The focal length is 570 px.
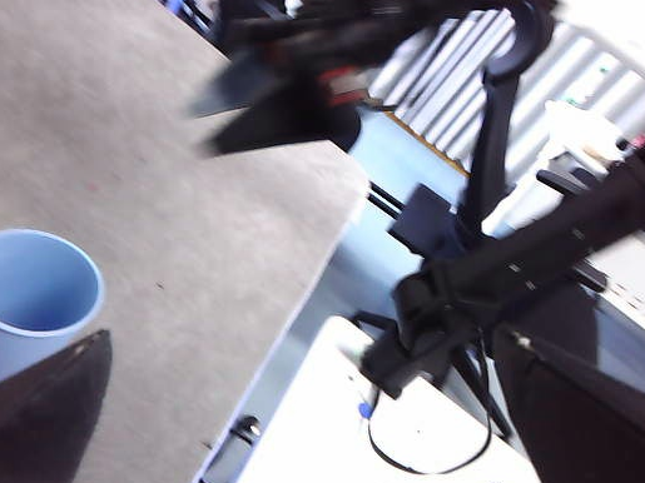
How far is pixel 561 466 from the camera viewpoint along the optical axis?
4.26 inches

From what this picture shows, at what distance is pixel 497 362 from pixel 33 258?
35.3cm

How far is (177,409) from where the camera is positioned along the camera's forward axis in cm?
47.3

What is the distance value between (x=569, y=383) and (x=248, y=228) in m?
0.597

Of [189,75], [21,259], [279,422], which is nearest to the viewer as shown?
[21,259]

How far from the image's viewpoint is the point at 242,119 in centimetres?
29.4

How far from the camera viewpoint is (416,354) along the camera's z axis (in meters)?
0.584

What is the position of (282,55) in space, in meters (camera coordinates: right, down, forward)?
(-0.020, -0.091, 0.275)

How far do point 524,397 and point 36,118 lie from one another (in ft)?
2.036

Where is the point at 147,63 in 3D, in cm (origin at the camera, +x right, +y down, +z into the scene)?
(-25.0, -25.5, 80.2)

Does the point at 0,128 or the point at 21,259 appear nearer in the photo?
the point at 21,259

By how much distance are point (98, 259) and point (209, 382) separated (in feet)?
0.511

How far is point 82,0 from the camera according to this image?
2.672ft

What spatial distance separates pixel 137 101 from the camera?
0.728 meters

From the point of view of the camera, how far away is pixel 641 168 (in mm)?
487

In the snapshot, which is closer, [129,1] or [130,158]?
[130,158]

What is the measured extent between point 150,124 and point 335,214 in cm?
28.1

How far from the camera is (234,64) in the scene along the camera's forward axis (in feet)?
0.952

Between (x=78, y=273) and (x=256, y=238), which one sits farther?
(x=256, y=238)

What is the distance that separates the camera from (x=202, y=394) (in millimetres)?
496

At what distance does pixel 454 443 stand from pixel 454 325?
159mm

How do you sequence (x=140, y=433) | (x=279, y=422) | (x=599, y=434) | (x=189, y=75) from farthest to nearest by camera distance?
(x=189, y=75) > (x=279, y=422) > (x=140, y=433) > (x=599, y=434)

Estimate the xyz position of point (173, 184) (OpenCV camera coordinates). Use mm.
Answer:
(-175, -67, 660)
